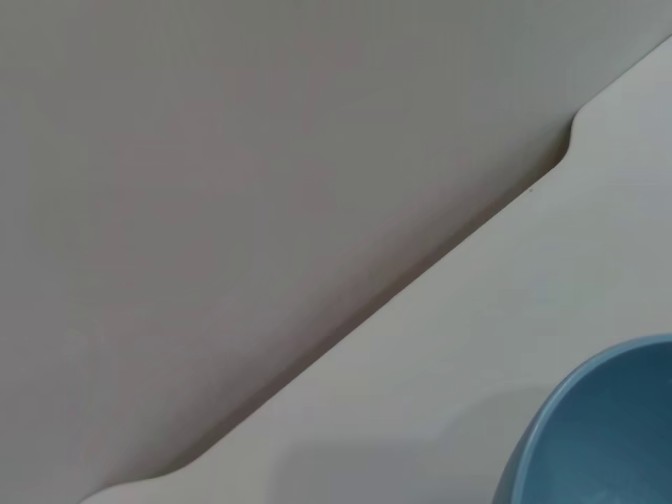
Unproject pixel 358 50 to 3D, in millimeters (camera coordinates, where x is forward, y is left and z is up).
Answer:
(295, -14, 94)

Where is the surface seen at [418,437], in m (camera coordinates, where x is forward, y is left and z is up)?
(0.333, -0.046, -0.095)

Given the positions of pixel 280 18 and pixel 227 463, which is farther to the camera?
pixel 227 463

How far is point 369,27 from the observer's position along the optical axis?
291 mm

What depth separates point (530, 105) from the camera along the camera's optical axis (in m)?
0.418

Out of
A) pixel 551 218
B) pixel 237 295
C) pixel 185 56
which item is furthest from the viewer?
pixel 551 218

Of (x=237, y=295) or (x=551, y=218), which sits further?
(x=551, y=218)

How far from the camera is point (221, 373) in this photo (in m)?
0.361

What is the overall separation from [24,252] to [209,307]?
0.102m

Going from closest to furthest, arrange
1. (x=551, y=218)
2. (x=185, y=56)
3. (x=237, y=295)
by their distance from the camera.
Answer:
(x=185, y=56) < (x=237, y=295) < (x=551, y=218)

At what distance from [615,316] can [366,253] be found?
0.470 feet

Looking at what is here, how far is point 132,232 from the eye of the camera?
0.889ft

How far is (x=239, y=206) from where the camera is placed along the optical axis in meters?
0.301

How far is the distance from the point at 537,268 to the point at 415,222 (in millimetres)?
78

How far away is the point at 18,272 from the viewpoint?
0.248 meters

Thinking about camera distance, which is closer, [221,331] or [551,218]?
[221,331]

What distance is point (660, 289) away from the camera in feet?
1.184

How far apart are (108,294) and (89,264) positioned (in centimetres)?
2.0

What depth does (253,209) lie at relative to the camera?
0.308 meters

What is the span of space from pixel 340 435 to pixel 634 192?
240mm

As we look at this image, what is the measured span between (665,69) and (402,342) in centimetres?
29.7

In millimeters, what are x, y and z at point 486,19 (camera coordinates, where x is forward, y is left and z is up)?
(341, -83, 125)

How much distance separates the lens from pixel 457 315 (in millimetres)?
375
